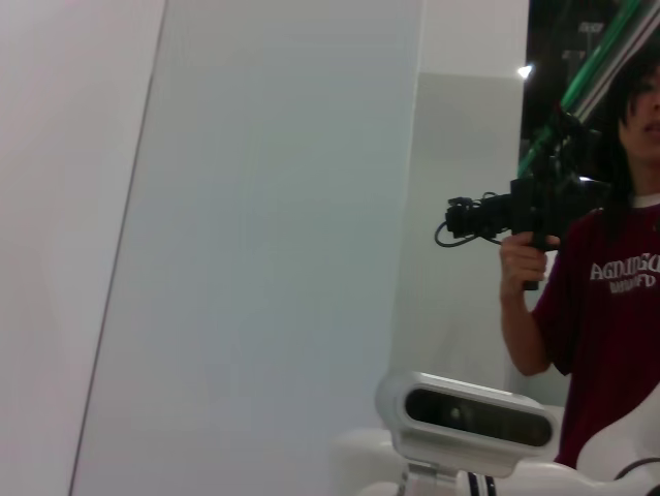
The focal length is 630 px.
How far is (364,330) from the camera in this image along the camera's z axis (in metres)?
0.865

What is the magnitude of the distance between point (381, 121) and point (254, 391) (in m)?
0.426

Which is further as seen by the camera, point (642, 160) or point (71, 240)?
point (642, 160)

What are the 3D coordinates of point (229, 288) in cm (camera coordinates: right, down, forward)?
(-13.9, 5.7, 87.0)

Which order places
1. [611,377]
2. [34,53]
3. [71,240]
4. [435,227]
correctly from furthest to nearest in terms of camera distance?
[435,227], [611,377], [71,240], [34,53]

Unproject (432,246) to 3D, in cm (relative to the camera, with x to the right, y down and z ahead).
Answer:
(32.2, -0.5, 198.3)

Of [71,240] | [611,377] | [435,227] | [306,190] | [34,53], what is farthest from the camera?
[435,227]

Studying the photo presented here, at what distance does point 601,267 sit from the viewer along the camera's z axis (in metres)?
1.138

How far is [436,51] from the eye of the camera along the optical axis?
84.61 inches

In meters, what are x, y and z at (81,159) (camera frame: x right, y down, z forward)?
(-0.297, -0.105, 0.753)

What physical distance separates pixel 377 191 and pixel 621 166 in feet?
1.765

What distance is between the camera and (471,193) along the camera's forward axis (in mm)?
1990

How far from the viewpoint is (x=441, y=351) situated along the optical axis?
1912 mm

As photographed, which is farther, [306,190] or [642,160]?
[642,160]

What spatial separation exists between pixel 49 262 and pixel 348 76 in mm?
494

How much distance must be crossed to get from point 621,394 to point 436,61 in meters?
1.399

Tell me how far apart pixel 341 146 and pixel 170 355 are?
0.380m

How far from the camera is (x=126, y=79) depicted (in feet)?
2.797

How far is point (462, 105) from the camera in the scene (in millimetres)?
2061

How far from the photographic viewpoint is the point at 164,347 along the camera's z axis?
851mm

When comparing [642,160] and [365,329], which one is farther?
[642,160]

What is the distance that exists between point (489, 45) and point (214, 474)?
173.7 centimetres

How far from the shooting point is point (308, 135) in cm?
91.8
